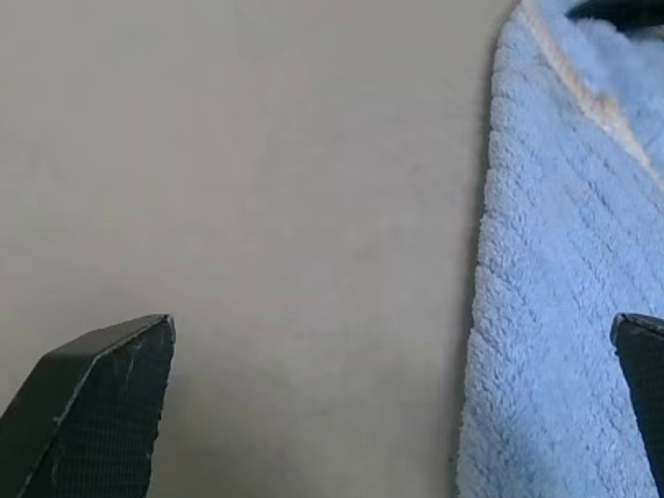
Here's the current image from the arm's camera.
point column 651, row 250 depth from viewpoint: 7.8 in.
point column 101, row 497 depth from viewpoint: 2.8 in.
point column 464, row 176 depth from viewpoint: 8.9 in.
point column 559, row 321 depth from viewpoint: 6.7 in.
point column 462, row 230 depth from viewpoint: 8.1 in.
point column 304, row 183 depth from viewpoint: 8.1 in.
